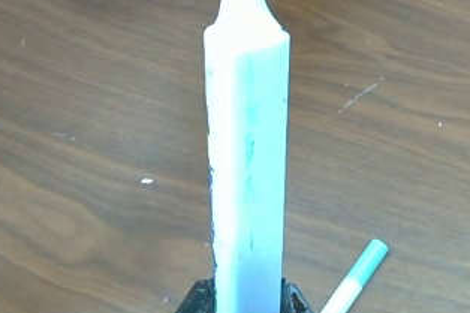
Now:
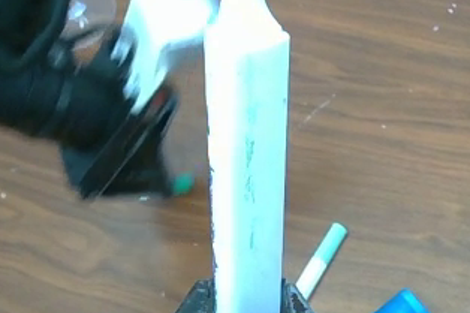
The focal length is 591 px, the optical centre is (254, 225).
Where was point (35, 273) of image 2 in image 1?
[12, 257]
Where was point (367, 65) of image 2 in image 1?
[425, 44]
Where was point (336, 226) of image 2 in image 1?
[376, 242]
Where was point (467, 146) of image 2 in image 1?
out of view
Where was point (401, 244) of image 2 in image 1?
[452, 272]
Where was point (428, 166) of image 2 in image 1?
out of view
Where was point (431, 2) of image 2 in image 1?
out of view
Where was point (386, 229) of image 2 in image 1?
[435, 252]
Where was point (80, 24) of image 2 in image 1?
out of view
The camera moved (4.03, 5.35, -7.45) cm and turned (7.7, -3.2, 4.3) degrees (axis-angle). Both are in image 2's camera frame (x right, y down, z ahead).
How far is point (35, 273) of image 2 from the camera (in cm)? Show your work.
Match in image 1: (12, 257)
Lens distortion: small
Without the rotation = (12, 257) rotated by (-7.7, 3.2, -4.3) degrees = (52, 353)
Disparity in y = 353 − 273 = 80 px
Pixels from centre = 353 − 225 = 128 px
Depth = (focal length × move down − pixels from centre × move ahead) / disparity = (591 × 5.35 − 128 × (-7.45)) / 80 = (3161.85 − (-953.6)) / 80 = 4115.45 / 80 = 51.4 cm
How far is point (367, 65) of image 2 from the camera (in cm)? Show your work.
Match in image 1: (425, 44)
Lens distortion: small
Without the rotation = (425, 44) rotated by (-7.7, 3.2, -4.3) degrees = (444, 112)
Disparity in x = 444 − 367 = 77 px
Pixels from centre = 444 − 254 = 190 px
Depth = (focal length × move right − pixels from centre × move ahead) / disparity = (591 × 4.03 − 190 × (-7.45)) / 77 = (2381.73 − (-1415.5)) / 77 = 3797.23 / 77 = 49.3 cm
